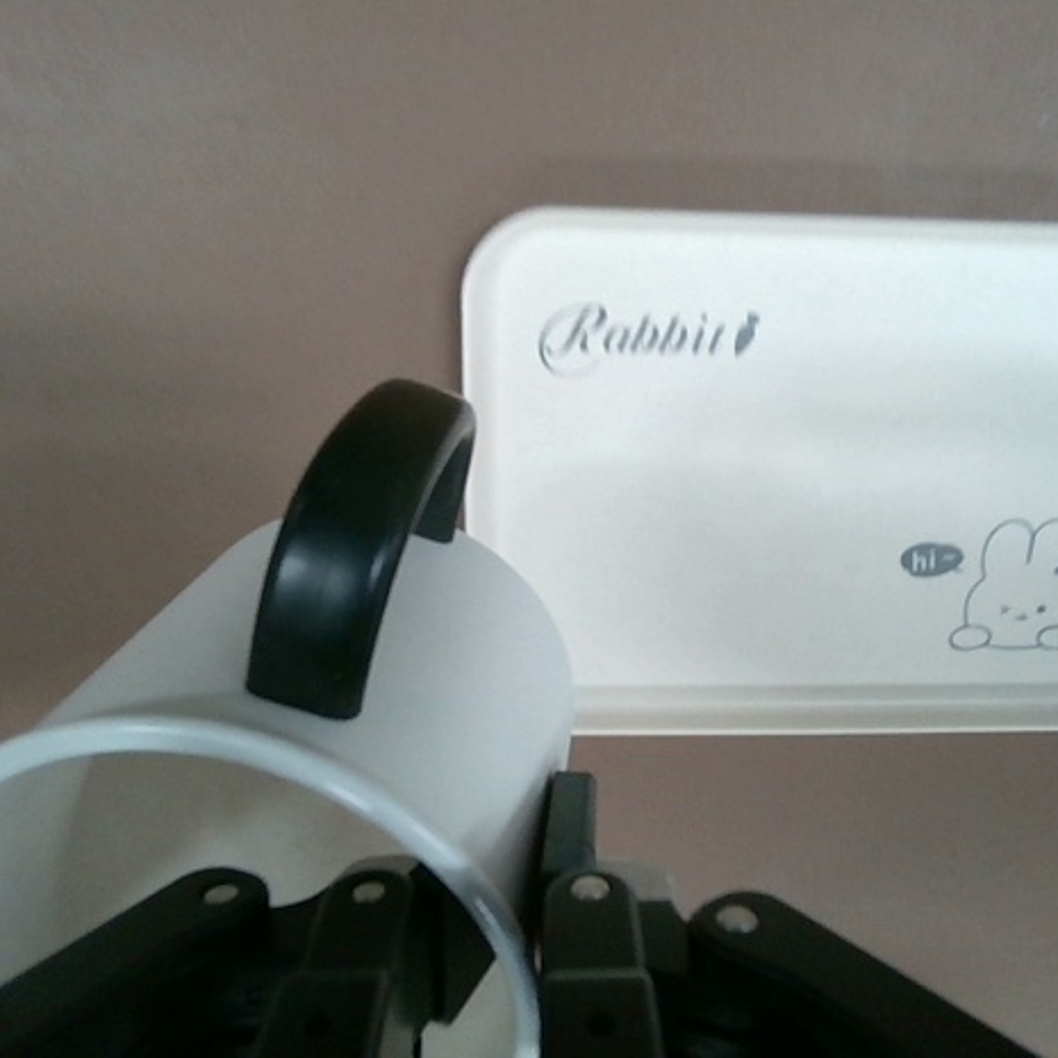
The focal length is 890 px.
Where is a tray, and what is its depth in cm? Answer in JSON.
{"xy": [815, 472], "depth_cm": 37.3}
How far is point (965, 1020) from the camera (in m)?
0.09
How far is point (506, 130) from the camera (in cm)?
32.8
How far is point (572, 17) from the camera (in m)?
0.32
